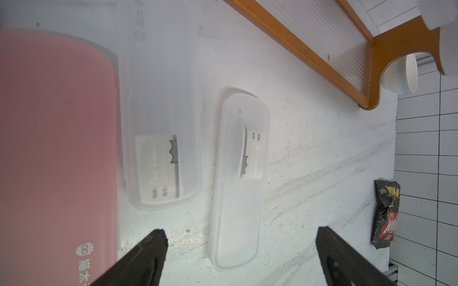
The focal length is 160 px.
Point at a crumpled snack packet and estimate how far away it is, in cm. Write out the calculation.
Pixel: (387, 212)
Opposite edges: (383, 247), (387, 180)
Size in pixels = sqrt((387 - 383)^2 + (247 - 180)^2) = 67 px
True size: about 19.7 cm
Depth = focal length * true size / size in pixels = 160 * 19.7 / 67 = 47.0 cm
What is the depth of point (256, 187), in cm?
23.6
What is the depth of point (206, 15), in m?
0.20
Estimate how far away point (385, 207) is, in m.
0.46
